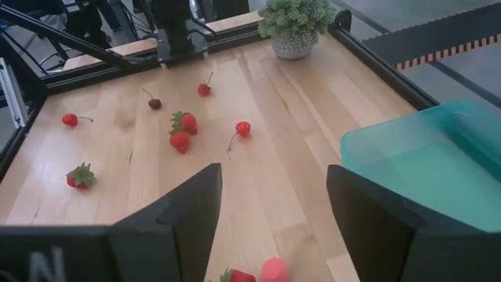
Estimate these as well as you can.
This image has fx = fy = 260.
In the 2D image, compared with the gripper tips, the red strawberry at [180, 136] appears higher.
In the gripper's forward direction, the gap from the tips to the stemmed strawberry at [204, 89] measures 426 mm.
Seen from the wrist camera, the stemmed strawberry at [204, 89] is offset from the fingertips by 103 mm to the left.
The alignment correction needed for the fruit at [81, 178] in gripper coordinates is 269 mm to the left and 136 mm down.
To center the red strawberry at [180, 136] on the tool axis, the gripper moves 124 mm to the left and 85 mm down.
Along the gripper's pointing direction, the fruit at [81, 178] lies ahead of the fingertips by 243 mm.
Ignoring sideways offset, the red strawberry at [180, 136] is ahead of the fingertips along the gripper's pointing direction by 293 mm.
